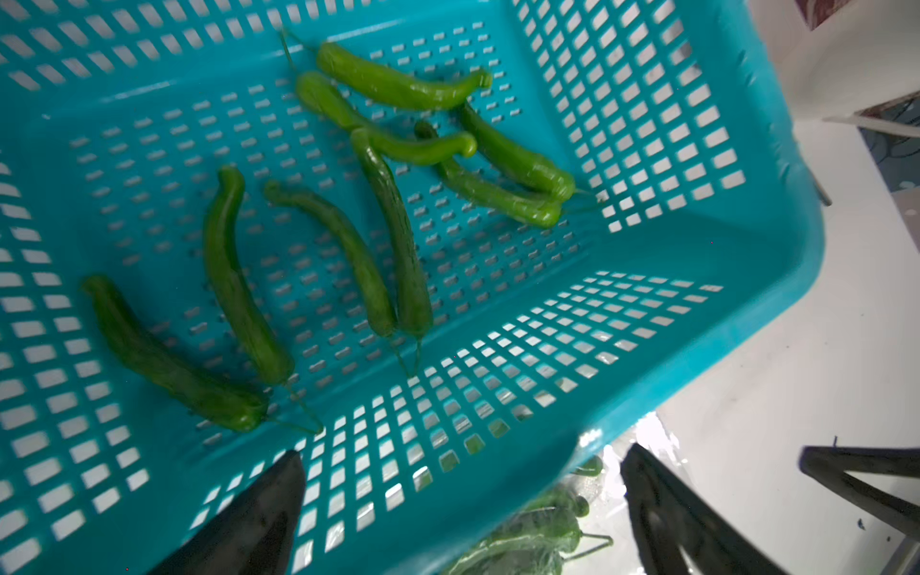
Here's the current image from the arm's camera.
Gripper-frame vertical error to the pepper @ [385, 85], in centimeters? 9.9 cm up.
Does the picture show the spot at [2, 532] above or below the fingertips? Below.
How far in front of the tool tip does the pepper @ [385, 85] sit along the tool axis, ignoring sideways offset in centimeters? Roughly 15.1 cm.
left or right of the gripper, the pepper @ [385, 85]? Left.
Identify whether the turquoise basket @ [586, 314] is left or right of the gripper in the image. Right.
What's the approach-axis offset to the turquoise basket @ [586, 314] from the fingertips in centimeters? Roughly 8.0 cm.
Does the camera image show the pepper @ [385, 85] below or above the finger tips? Above.
